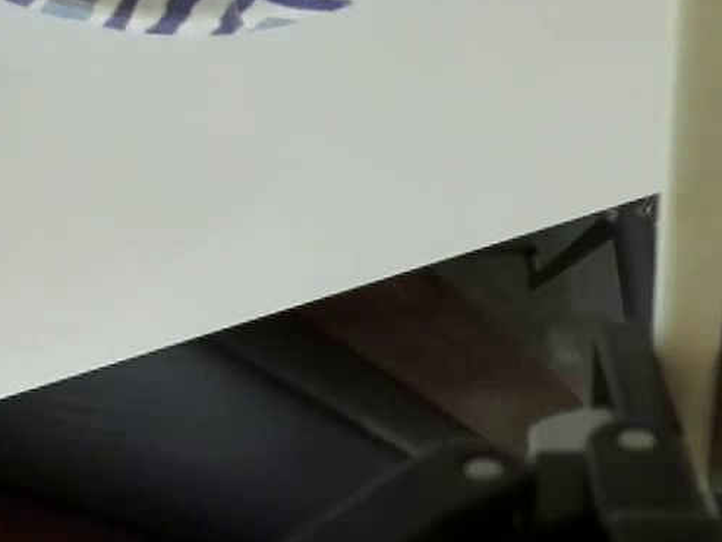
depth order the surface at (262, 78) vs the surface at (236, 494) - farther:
The surface at (236, 494)
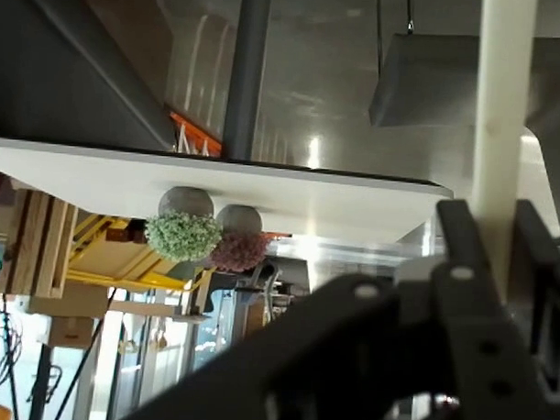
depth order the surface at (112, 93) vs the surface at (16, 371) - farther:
The surface at (16, 371)
